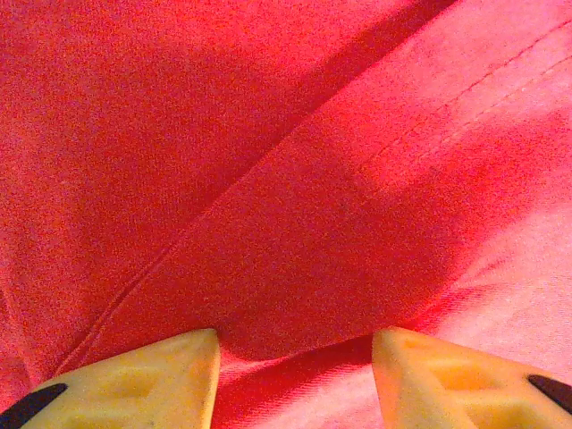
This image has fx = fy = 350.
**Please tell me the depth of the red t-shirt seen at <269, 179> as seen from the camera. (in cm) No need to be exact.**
about 8 cm

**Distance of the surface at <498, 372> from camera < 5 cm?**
no

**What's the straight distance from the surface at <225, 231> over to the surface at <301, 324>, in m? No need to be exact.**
about 0.03 m

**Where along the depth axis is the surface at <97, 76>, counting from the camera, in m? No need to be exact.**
about 0.07 m

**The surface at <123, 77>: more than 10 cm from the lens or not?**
no

